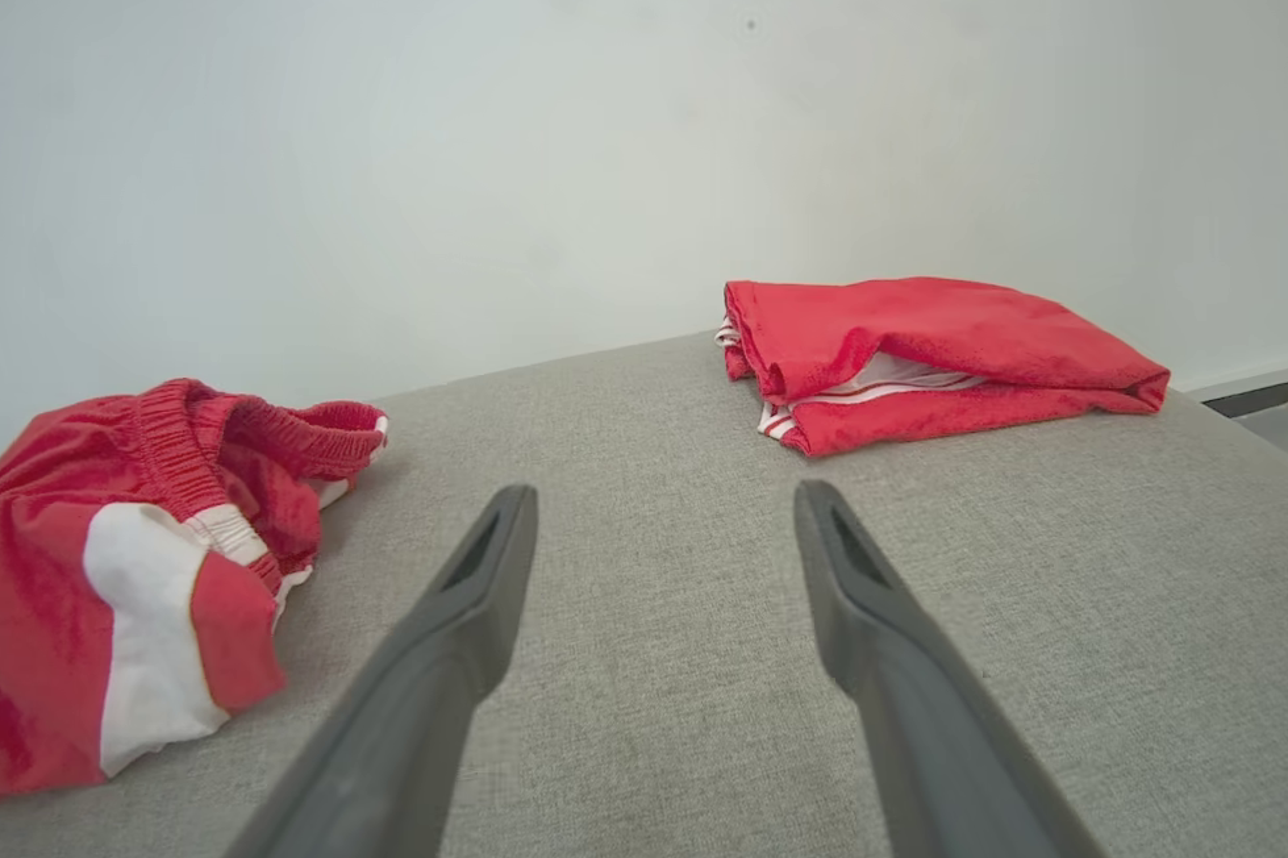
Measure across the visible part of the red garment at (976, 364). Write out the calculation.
Actual span ≈ 21.8 cm
Opposite edges: (727, 370), (1151, 360)
Span in pixels = √((1151 - 727)² + (370 - 360)²) = 424 px
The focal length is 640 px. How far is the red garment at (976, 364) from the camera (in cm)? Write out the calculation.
Distance = focal length × actual span / span in pixels = 640 × 21.8 / 424 = 32.9 cm
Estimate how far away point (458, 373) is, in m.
0.643
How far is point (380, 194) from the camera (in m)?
0.557
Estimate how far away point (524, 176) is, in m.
0.570
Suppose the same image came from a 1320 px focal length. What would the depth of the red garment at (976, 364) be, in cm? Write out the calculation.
Distance = focal length × actual span / span in pixels = 1320 × 21.8 / 424 = 67.9 cm
